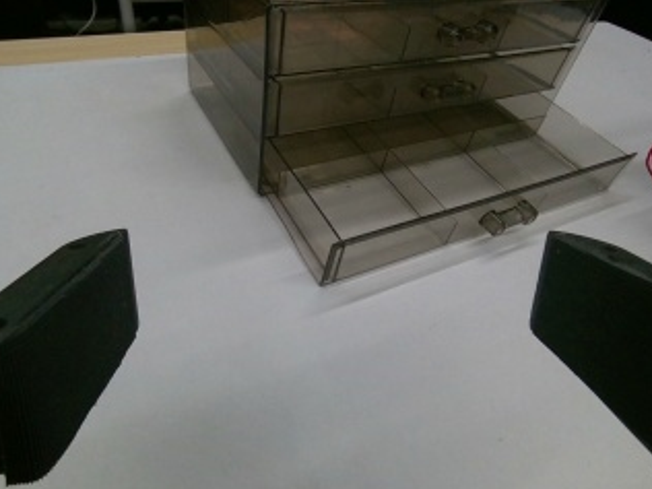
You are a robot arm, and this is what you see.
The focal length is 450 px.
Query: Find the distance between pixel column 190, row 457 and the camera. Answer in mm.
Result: 155
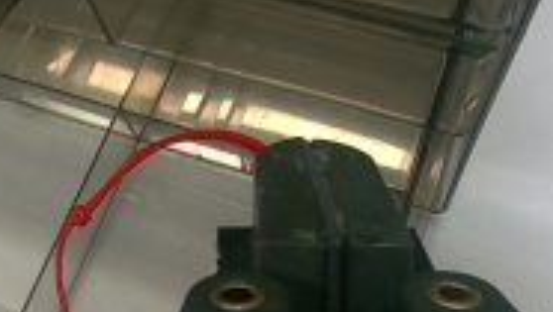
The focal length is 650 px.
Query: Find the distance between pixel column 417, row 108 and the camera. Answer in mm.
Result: 122
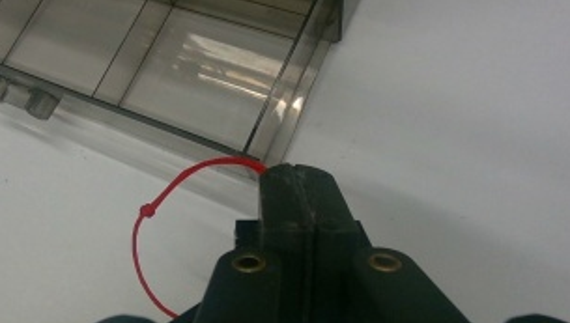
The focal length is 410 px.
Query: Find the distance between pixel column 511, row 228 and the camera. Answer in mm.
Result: 148
